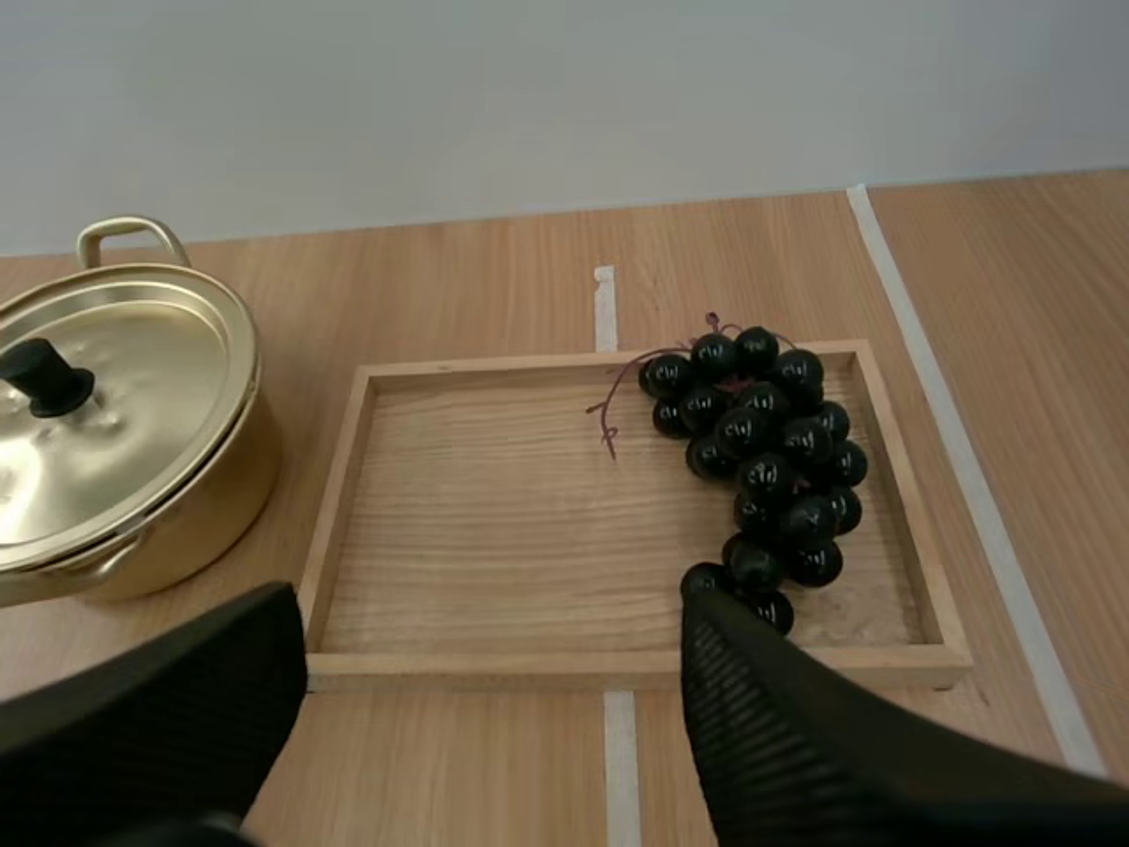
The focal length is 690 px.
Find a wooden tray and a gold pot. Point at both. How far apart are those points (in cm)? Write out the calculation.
Wooden tray: pixel (487, 554), depth ≈ 30.6 cm
Gold pot: pixel (138, 440), depth ≈ 28.2 cm
Offset in the image plane ≈ 15.1 cm
Depth offset = 30.6 − 28.2 = 2.4 cm
Straight-line distance = √(offset in the image plane² + depth offset²) = √(15.1² + 2.4²) = 15.3 cm
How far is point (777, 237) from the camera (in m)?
0.419
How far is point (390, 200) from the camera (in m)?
0.451
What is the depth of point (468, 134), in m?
0.411
